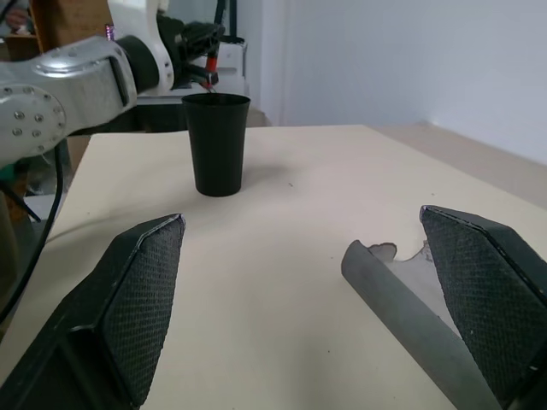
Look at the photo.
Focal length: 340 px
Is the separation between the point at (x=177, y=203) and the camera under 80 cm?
Yes
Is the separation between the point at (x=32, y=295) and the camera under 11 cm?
No
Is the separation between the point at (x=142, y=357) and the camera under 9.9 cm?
Yes
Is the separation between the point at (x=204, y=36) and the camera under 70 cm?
Yes
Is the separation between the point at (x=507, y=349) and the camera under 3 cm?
No
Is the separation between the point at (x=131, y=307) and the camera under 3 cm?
No
